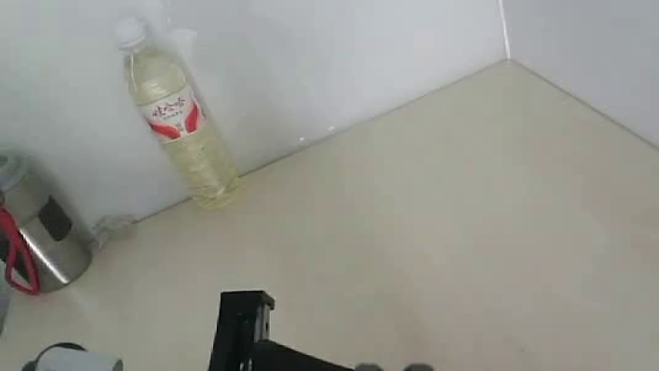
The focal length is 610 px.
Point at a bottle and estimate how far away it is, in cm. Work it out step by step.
Pixel: (160, 88)
Endpoints: (149, 126), (196, 100)
Apparent size = √((196 − 149)² + (126 − 100)²) = 54 px
Actual size ≈ 5.9 cm
Distance = focal length × actual size / apparent size = 610 × 5.9 / 54 = 66.6 cm
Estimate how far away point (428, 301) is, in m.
0.526
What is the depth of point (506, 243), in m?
0.554
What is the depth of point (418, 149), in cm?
71.9
